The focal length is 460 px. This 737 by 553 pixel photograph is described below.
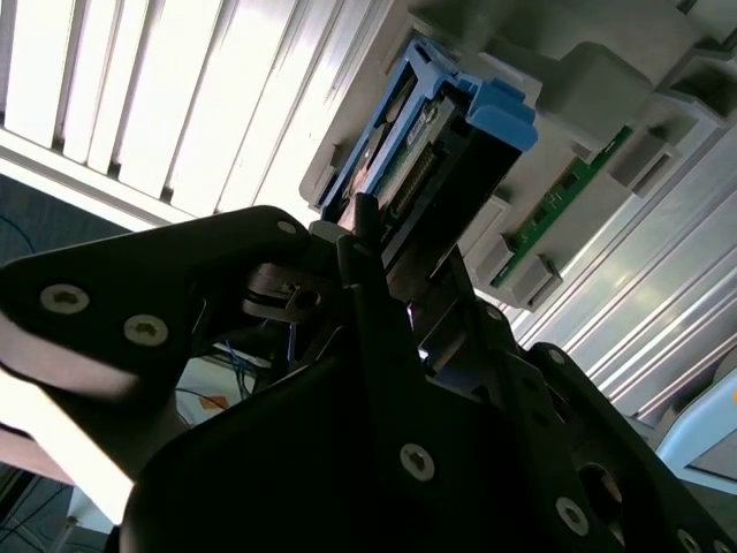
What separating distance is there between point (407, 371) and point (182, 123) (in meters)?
0.292

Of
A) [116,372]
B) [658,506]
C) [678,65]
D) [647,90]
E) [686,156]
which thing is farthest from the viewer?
[686,156]

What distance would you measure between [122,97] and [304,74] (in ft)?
0.410

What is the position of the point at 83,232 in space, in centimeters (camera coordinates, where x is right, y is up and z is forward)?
(-81.8, 12.1, 130.1)

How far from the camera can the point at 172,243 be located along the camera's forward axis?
3.55 inches

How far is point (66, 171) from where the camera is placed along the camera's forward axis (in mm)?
331

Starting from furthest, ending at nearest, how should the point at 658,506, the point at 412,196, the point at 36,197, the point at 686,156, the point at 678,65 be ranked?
1. the point at 36,197
2. the point at 686,156
3. the point at 678,65
4. the point at 412,196
5. the point at 658,506

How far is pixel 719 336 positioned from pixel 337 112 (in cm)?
37.9

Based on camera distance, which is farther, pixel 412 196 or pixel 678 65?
pixel 678 65

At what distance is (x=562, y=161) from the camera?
30.8cm

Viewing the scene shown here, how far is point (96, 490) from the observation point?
0.069m

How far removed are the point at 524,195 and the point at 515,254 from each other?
0.042 m

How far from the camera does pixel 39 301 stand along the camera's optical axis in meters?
0.067

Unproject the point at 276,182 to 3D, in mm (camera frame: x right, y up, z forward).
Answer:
(-66, 67, 333)

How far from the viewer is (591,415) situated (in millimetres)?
106

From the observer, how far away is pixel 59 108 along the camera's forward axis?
30.9 cm

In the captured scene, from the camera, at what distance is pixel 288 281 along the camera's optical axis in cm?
10.8

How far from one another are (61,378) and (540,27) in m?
0.298

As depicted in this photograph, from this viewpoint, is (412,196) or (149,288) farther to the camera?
(412,196)

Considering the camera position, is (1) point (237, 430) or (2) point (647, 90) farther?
(2) point (647, 90)

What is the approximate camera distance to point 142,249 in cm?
8.5

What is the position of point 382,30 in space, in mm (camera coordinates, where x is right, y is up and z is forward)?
(9, 147, 273)

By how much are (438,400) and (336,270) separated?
45 millimetres
